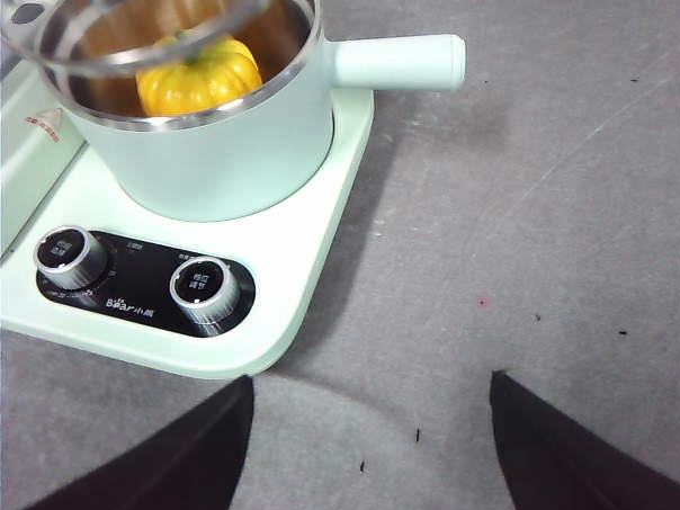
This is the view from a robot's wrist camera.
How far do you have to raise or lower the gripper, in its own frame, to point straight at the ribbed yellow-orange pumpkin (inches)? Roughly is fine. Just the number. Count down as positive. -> -3
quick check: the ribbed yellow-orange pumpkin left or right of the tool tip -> left
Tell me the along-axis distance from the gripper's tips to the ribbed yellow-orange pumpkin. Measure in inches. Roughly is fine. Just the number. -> 9
